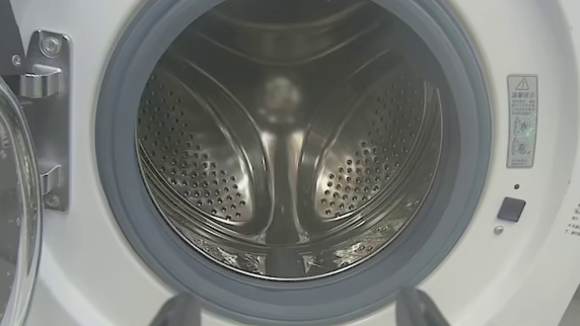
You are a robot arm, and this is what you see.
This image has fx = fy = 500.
The distance from the camera to the spot at pixel column 482, row 282 is 46.2 cm.
The spot at pixel column 435, row 218 appears at a camera distance of 44.4 cm.
The spot at pixel column 39, row 88 has a depth from the camera of 35.2 cm.
As far as I can tell, the spot at pixel column 399, row 254 is 46.0 cm from the camera.
The distance from the camera to the spot at pixel column 434, row 61 is 39.5 cm.
